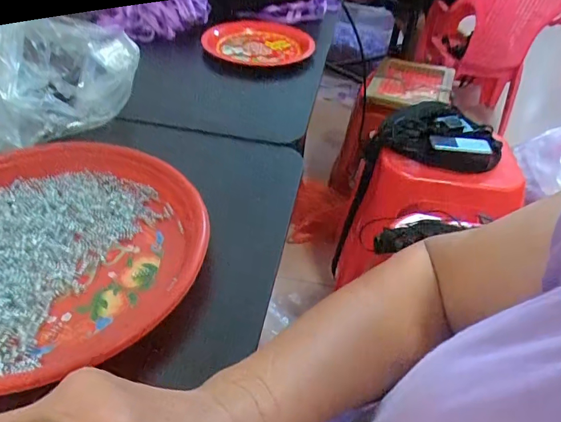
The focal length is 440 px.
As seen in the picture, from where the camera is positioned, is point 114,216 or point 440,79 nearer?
point 114,216

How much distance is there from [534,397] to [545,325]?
0.033 m

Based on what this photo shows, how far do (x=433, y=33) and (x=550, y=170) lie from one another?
90.4 cm

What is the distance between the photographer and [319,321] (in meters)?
0.290

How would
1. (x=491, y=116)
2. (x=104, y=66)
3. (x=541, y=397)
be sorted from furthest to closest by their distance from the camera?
(x=491, y=116) > (x=104, y=66) > (x=541, y=397)

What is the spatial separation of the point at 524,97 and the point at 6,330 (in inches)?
91.54

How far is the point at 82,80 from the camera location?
480 millimetres

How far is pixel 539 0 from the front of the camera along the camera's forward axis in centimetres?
170.0

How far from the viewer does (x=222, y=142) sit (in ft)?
1.585

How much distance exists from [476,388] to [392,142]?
2.663ft

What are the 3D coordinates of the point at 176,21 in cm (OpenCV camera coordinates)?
(-15.3, -28.0, 64.3)

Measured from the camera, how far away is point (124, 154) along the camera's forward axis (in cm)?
39.8

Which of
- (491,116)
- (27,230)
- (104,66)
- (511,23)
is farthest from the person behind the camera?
(491,116)

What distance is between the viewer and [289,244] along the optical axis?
4.613 feet

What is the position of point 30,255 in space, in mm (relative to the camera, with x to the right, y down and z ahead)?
(-188, 34, 327)

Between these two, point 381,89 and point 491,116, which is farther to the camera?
point 491,116

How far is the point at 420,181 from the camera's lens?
36.86 inches

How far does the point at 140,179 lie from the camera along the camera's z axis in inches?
15.79

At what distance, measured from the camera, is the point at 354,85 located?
6.148 ft

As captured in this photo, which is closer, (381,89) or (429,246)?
(429,246)

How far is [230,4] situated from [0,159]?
22.65 inches

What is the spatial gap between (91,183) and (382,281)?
270 mm

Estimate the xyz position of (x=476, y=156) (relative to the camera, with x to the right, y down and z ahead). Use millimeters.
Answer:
(433, -121, 967)
